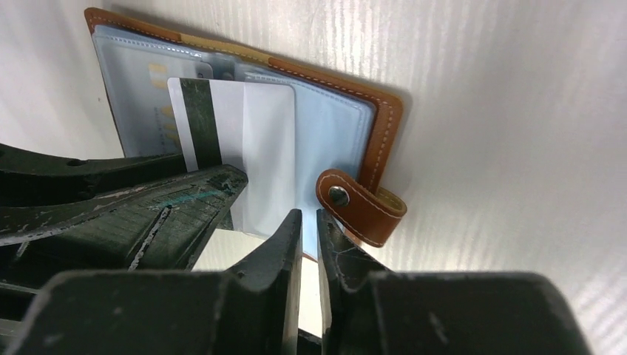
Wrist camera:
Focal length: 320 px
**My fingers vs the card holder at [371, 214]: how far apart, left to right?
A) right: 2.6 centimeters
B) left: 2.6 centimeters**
A) right: 2.6 centimeters

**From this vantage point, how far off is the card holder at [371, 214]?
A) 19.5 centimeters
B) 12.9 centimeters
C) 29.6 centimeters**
B) 12.9 centimeters

